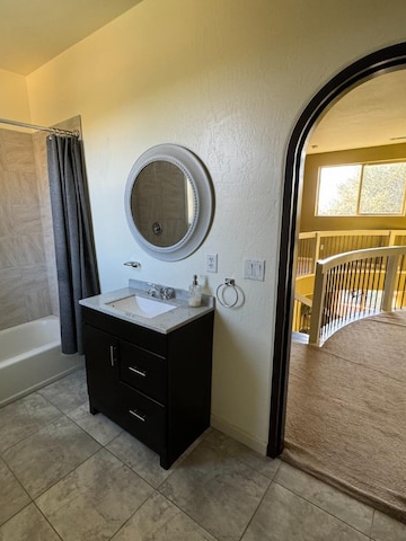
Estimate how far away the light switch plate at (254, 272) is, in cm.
160.7
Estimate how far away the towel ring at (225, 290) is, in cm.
175.0
